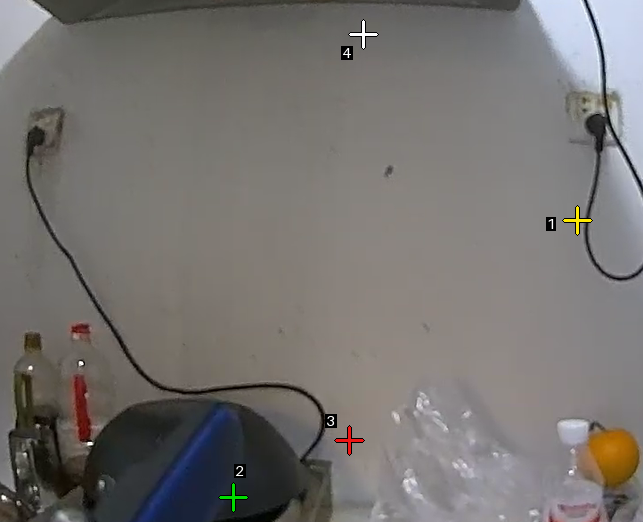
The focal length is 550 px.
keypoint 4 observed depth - 85.5 cm
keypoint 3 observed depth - 82.7 cm
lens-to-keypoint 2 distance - 58.1 cm
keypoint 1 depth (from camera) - 77.8 cm
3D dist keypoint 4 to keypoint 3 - 65.6 cm
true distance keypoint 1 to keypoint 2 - 63.5 cm
